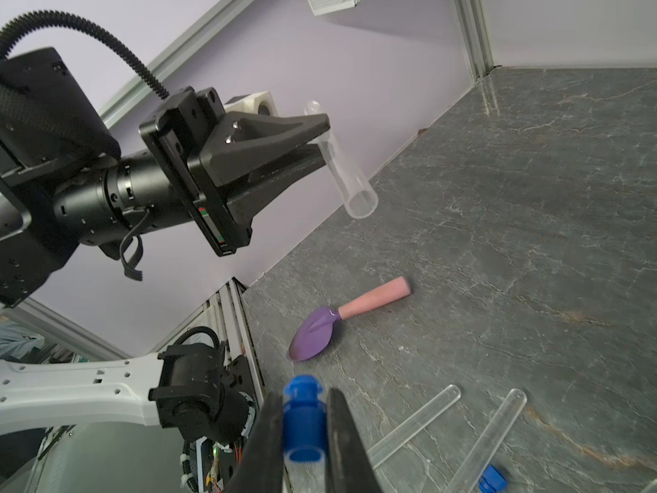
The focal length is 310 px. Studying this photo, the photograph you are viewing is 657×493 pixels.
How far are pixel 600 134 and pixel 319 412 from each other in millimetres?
539

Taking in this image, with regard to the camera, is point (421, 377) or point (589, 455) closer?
point (589, 455)

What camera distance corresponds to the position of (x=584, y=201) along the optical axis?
15.62 inches

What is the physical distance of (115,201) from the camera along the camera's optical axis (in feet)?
0.614

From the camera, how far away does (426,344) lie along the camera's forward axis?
383 mm

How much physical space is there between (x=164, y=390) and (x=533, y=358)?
15.24 inches

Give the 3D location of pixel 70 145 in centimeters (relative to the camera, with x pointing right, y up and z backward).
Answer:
(-16.6, 6.0, -17.9)

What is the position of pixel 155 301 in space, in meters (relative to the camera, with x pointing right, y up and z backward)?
(-0.382, -0.113, -0.643)

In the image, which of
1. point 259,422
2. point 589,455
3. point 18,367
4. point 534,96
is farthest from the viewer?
point 534,96

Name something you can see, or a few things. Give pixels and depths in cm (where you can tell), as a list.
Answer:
- held stopper [301, 422]: 8.5 cm
- test tube [354, 184]

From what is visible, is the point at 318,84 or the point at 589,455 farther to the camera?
the point at 318,84

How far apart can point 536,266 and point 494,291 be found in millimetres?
51

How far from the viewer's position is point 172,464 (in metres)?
0.458

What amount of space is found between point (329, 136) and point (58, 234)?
0.192 metres

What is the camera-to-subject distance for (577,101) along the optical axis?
0.499m

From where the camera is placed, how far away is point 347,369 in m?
0.413

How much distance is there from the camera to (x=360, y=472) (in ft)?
0.226

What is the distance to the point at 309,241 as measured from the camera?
63.4 centimetres
